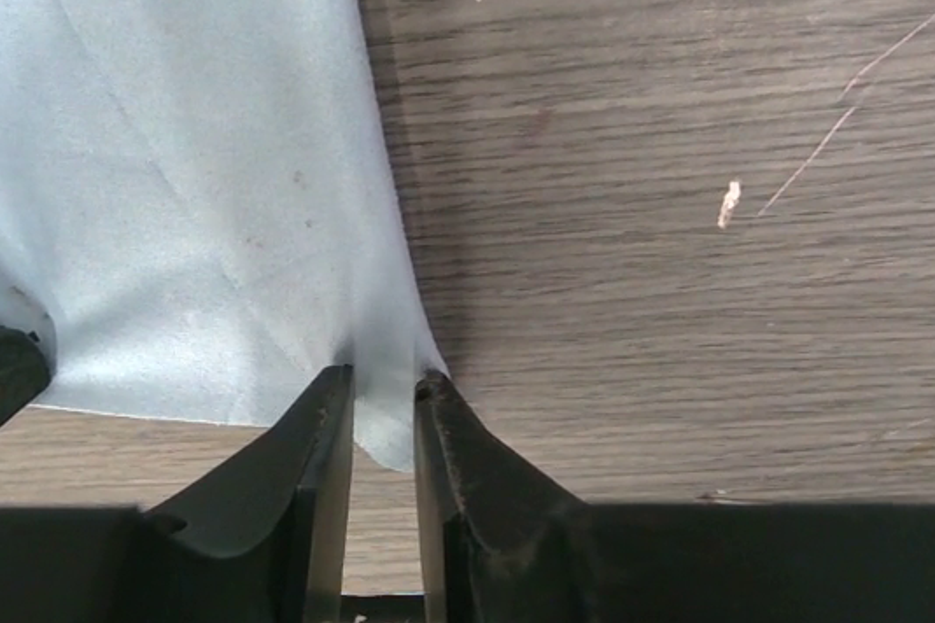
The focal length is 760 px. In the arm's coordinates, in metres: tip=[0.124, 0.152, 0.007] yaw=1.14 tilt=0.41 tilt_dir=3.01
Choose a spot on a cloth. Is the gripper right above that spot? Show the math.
Cloth: at (132, 132)
Where the gripper would land: (378, 387)
Gap right in the picture ≈ -0.042 m
Gap up in the picture ≈ 0.050 m
Picture right, in the arm's axes = (cos(yaw), sin(yaw)) = (cos(1.14), sin(1.14)) = (0.418, 0.909)
Picture up, in the arm's axes = (-sin(yaw), cos(yaw)) = (-0.909, 0.418)
Move = gap right · picture right + gap up · picture up = -0.042 · (0.418, 0.909) + 0.050 · (-0.909, 0.418) = (-0.063, -0.017) m
Goal = tip + move = (0.124, 0.152) + (-0.063, -0.017) = (0.061, 0.135) m
Distance to move = √((-0.063)² + (-0.017)²) = 0.065 m
Lined up (within 0.02 m)? 0.065 ≥ 0.02, so no
